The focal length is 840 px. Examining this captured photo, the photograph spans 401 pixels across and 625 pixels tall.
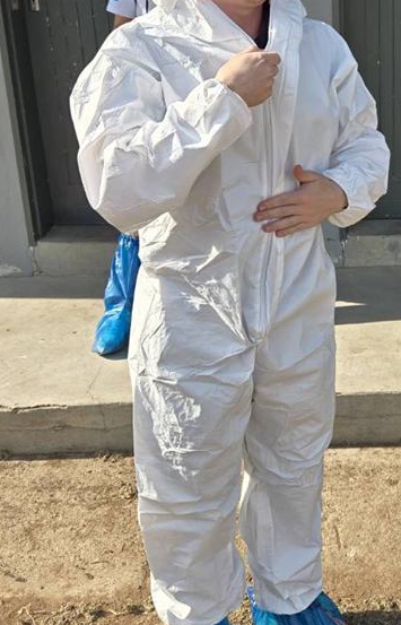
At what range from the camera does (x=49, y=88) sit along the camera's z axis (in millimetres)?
4467

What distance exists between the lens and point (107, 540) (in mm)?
2855

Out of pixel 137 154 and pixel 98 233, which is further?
pixel 98 233

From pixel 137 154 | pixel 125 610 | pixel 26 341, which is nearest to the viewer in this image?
pixel 137 154

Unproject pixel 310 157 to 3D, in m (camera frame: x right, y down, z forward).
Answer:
(0.25, -0.35, 1.89)

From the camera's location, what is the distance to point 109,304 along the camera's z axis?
3764mm

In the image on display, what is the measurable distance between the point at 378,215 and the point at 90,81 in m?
3.14

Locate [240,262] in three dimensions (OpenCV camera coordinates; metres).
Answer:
(0.09, -0.11, 1.83)

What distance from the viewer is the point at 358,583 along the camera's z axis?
8.50 ft

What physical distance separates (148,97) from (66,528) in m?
1.73

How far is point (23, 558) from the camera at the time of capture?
2807 mm

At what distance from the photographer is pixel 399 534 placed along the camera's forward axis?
278cm

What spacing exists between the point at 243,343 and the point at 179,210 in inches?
12.9

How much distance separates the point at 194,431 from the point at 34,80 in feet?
10.0

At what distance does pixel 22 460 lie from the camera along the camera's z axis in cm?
337

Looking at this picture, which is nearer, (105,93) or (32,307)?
(105,93)

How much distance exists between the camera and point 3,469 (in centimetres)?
332

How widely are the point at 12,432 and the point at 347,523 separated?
4.41ft

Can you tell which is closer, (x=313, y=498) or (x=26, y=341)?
(x=313, y=498)

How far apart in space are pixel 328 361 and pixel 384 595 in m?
0.88

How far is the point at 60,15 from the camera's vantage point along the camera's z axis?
430cm

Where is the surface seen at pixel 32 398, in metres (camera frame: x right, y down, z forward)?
(-0.67, 0.34, 3.38)

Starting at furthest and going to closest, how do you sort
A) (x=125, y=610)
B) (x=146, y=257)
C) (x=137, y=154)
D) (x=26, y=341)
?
(x=26, y=341) → (x=125, y=610) → (x=146, y=257) → (x=137, y=154)
